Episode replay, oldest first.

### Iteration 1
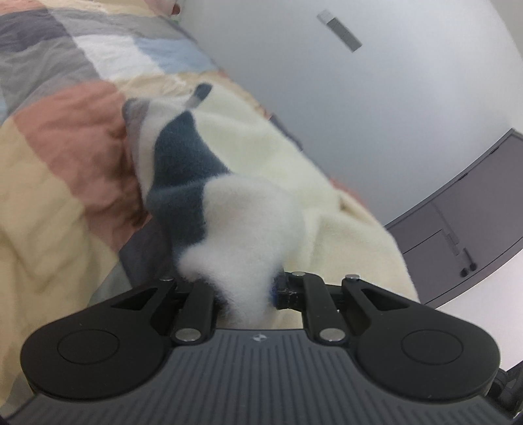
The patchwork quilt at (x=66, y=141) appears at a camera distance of eight inches.
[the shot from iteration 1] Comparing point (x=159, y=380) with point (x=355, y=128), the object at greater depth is point (x=355, y=128).
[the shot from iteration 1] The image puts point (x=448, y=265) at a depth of forty-four inches.

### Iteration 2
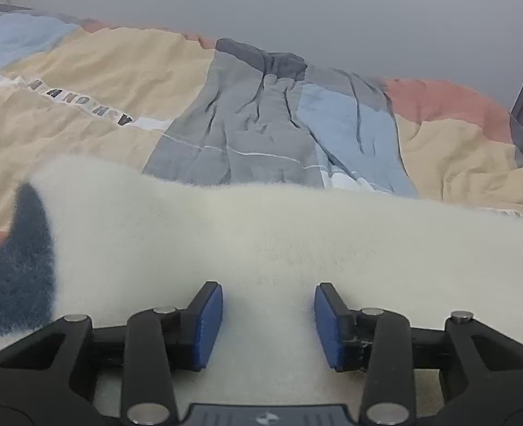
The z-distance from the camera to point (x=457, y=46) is fifty-eight inches.
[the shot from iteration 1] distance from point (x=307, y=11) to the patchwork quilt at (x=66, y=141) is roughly sixty-seven inches
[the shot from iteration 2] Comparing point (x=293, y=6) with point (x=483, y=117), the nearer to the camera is point (x=483, y=117).
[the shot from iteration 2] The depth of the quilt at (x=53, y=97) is fifteen inches.
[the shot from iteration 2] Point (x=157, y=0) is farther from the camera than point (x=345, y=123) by thirty-five inches.
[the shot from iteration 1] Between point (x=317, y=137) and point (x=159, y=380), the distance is seventy inches.
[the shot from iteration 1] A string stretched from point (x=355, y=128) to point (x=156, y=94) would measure fifty-nine inches.
